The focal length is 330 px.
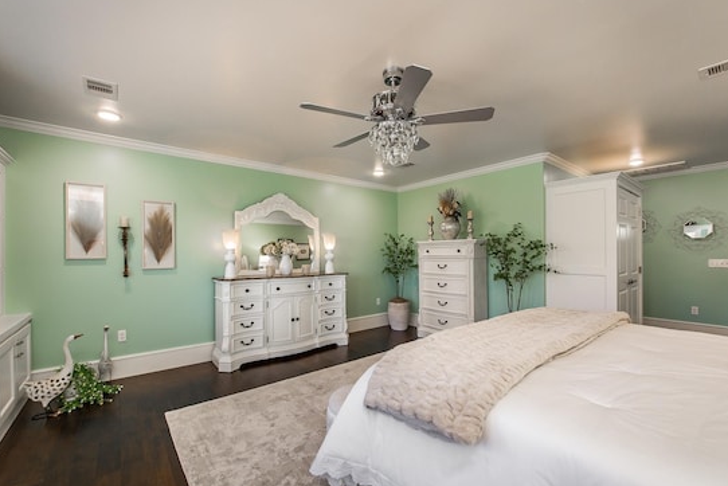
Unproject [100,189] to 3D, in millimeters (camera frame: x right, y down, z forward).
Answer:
(-2570, -512, 3178)

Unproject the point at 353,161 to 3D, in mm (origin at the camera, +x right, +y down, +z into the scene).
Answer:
(-131, -1025, 4185)

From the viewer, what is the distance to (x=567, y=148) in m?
3.70

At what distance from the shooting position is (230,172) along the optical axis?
3.96 m

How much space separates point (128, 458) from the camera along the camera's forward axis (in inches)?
77.2

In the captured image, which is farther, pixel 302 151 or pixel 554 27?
pixel 302 151

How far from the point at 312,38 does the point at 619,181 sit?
355cm

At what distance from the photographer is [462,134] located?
3272 mm

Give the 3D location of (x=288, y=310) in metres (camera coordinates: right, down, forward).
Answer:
(-0.91, 0.82, 3.90)

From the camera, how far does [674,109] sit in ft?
8.89

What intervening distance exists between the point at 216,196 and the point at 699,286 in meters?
6.42

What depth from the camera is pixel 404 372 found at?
4.53 feet

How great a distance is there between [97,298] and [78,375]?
767mm

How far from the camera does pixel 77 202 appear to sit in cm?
308

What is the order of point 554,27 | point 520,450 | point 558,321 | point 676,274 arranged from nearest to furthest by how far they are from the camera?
1. point 520,450
2. point 554,27
3. point 558,321
4. point 676,274

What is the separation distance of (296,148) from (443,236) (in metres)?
2.32

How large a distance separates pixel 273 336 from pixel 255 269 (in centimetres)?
87

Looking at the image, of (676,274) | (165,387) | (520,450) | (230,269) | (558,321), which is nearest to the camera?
(520,450)

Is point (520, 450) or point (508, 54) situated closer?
point (520, 450)

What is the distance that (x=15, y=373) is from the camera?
2.43 metres

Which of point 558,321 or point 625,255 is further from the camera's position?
point 625,255

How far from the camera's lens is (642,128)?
3.11 meters

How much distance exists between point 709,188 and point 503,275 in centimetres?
306
